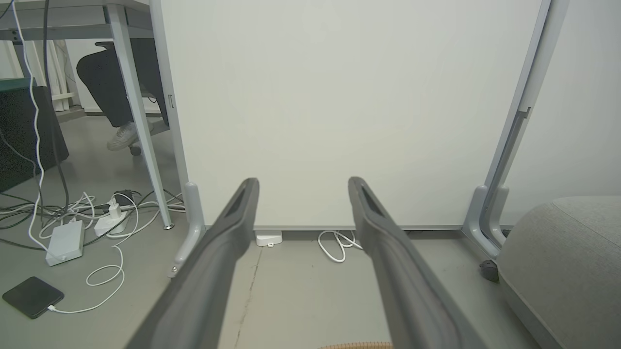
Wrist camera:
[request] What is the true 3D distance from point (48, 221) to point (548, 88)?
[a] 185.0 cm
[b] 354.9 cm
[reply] a
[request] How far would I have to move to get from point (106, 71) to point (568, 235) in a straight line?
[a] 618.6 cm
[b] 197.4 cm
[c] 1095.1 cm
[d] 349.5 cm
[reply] b
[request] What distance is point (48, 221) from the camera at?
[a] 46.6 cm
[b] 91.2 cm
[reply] b
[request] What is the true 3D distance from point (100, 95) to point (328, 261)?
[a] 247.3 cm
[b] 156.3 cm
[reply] b
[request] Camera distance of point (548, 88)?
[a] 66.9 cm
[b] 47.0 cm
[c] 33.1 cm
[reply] a
